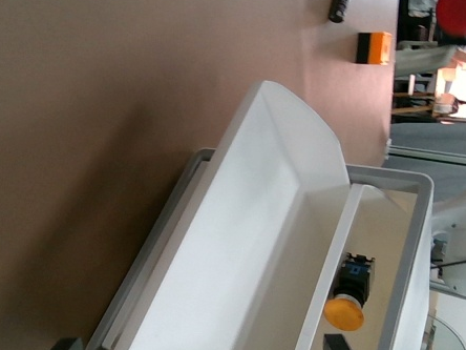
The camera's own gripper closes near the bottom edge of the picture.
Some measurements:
how far in front of the tool tip is the yellow-capped button, along the approach 21.5 cm.
Would the gripper have to move left or right to meet the yellow-capped button? Right.
